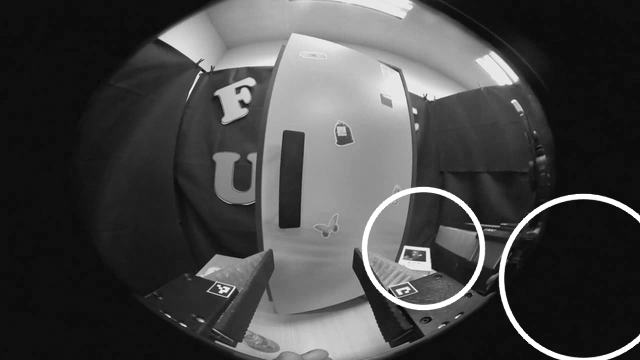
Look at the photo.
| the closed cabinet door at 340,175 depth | 314 mm |
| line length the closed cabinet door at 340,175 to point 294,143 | 112 mm |
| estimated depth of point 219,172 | 673 mm |
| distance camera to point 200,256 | 658 mm |
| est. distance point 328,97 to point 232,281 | 366 mm |
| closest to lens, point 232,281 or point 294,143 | point 232,281 |
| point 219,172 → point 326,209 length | 625 mm |
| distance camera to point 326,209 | 311 mm |
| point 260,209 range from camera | 284 mm |
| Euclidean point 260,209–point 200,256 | 829 mm |
